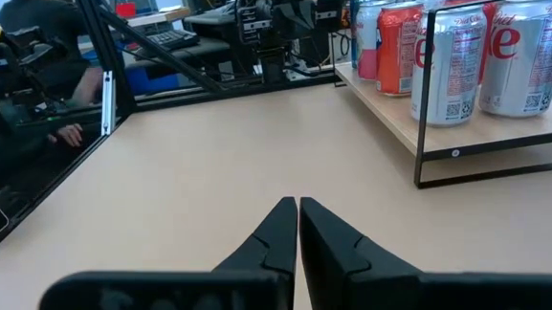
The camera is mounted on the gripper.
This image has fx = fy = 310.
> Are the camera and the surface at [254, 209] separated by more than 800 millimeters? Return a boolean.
False
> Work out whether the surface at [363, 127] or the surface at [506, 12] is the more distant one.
The farther one is the surface at [363, 127].
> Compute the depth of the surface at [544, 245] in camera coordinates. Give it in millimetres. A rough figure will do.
About 256 millimeters.
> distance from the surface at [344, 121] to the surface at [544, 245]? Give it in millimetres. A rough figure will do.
They're about 326 millimeters apart.
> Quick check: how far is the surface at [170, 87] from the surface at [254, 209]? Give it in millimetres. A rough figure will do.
That's roughly 651 millimeters.
